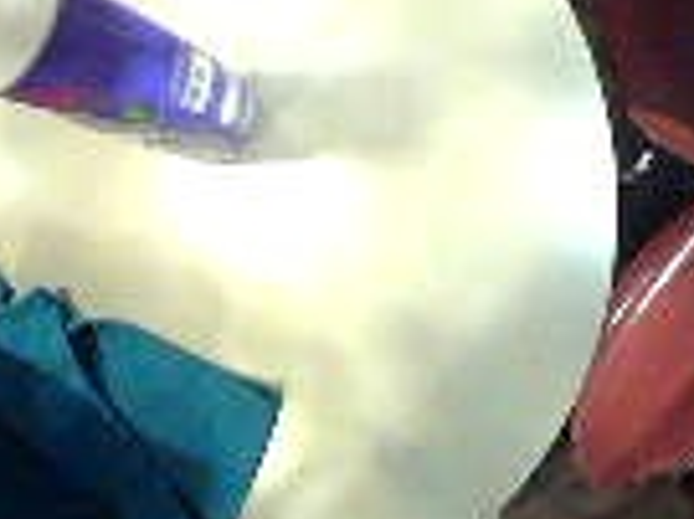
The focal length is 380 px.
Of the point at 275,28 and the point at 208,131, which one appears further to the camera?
the point at 275,28

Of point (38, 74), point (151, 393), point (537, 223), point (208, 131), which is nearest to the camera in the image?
point (38, 74)

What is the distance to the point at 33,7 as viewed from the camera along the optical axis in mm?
66

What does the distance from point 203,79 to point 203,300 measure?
0.142 m

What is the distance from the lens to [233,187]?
22.6cm

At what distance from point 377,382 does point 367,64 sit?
0.577ft

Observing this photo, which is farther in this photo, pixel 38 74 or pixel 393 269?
pixel 393 269

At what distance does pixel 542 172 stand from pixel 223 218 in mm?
178

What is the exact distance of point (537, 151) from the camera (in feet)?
0.669

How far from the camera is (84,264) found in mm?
249

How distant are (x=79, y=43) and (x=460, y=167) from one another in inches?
7.40

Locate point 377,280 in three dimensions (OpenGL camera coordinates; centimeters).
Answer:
(1.6, -1.1, -22.1)

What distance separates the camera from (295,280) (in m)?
0.226

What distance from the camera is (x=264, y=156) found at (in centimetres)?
22.1

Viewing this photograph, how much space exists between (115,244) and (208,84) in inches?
6.21

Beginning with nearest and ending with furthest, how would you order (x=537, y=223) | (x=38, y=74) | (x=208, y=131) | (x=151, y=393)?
(x=38, y=74) → (x=208, y=131) → (x=537, y=223) → (x=151, y=393)

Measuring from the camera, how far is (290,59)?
0.212m

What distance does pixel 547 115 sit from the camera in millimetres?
201

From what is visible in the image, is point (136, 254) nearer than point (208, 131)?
No

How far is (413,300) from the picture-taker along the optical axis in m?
0.220

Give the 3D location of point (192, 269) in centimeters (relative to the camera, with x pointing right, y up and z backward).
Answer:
(-9.0, -1.1, -23.5)

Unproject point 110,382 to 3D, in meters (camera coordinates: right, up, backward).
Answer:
(-0.141, -0.094, -0.239)

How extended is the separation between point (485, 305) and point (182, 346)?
17.1 cm
